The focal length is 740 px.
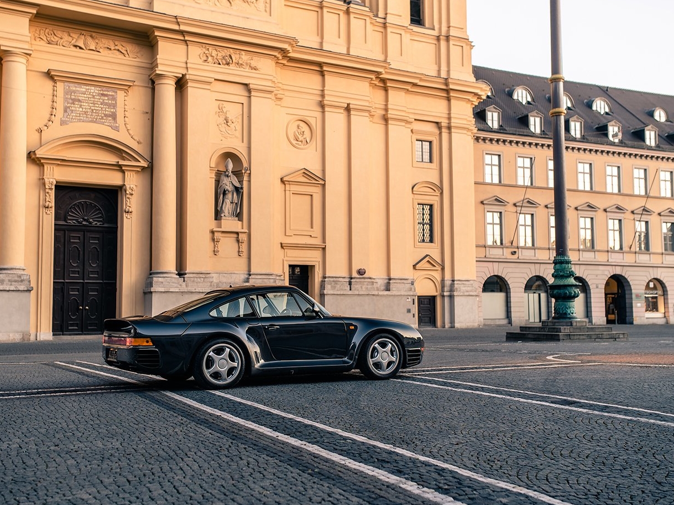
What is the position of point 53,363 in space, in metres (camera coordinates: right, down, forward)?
(-5.61, 2.20, 14.55)

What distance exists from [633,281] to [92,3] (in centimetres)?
3784

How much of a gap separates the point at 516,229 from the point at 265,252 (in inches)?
799

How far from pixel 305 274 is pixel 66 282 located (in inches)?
418

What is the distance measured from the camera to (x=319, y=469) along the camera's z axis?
195 inches

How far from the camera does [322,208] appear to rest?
34053 mm

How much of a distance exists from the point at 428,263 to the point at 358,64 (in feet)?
34.1

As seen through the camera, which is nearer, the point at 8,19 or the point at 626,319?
the point at 8,19

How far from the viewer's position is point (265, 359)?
9644 mm

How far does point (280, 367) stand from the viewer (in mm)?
9681

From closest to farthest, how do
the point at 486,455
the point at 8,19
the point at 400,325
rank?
1. the point at 486,455
2. the point at 400,325
3. the point at 8,19

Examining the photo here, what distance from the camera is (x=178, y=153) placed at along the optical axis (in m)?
30.1

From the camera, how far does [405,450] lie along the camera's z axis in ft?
18.4

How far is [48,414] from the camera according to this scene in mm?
7293

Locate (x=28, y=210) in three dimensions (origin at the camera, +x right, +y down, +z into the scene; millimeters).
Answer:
(-11433, -1547, 27155)

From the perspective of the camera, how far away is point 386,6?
37.0m

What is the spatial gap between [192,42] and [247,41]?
90.9 inches

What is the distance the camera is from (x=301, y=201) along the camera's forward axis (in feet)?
110

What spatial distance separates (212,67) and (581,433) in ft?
87.2

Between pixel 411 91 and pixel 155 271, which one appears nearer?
pixel 155 271

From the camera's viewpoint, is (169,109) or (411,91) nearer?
(169,109)

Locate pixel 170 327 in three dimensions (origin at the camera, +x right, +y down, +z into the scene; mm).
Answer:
(-2074, 934, 9187)

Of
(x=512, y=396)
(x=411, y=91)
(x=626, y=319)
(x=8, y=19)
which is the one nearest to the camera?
(x=512, y=396)
